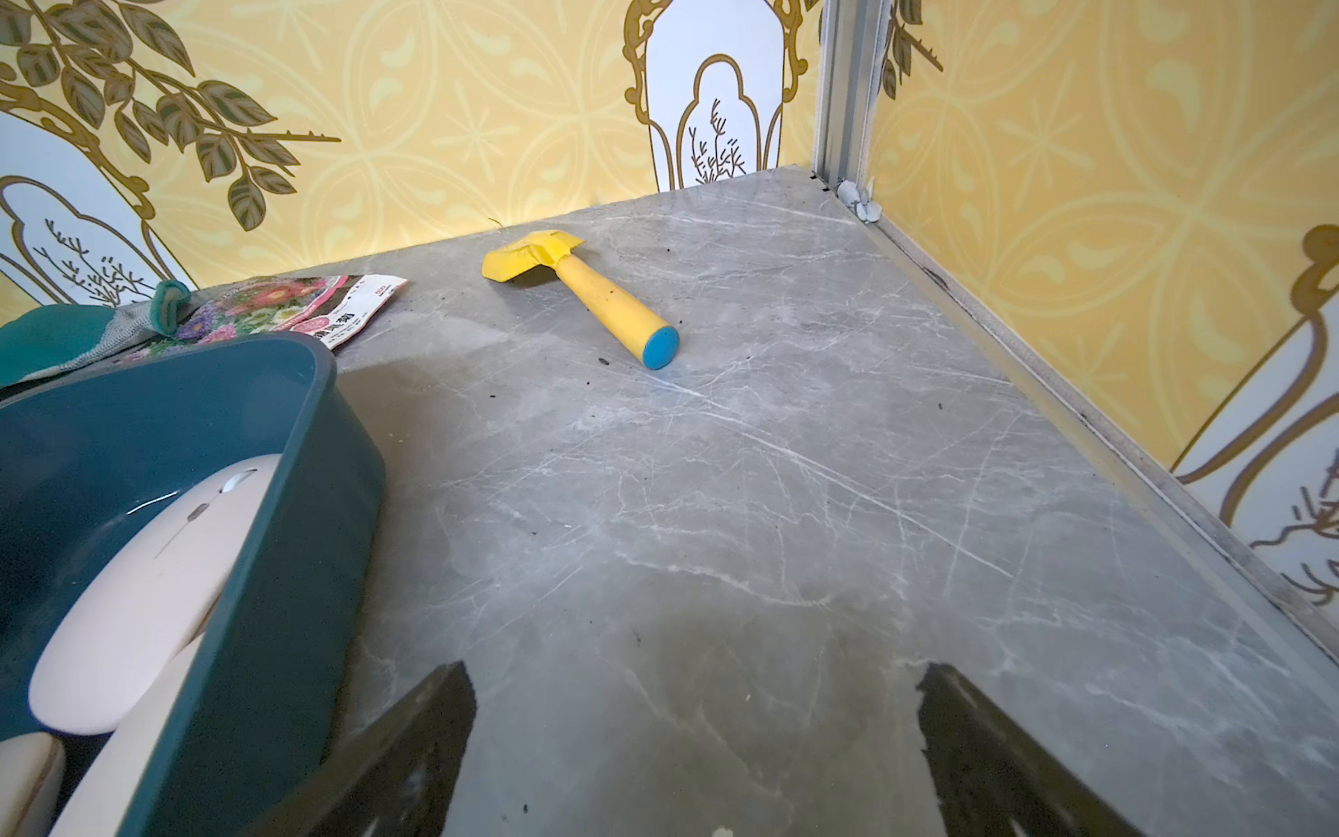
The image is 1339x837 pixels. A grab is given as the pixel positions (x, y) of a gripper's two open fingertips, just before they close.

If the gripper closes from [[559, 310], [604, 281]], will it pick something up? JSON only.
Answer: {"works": true}

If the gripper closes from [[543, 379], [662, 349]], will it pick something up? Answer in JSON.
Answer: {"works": false, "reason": "finger_hits_object"}

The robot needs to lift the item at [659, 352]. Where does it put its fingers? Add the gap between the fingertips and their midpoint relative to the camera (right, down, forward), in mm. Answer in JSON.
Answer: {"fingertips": [[543, 316], [646, 294]], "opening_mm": 69, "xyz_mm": [-54, -70, 310]}

